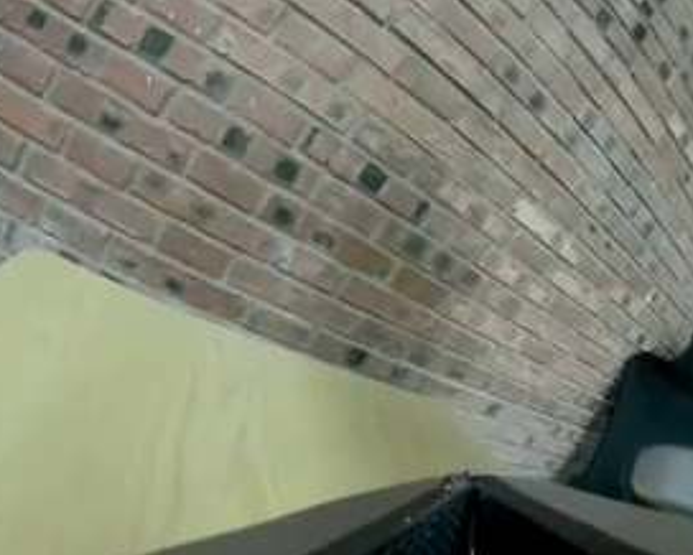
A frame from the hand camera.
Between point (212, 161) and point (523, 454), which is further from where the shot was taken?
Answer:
point (523, 454)
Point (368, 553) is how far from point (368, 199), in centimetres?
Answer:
61.9 centimeters
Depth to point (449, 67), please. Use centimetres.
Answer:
59.1 centimeters
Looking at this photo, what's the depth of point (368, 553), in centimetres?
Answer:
6.5 centimeters
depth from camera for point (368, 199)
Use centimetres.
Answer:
65.5 centimeters
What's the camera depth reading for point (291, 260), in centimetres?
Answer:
67.4 centimeters
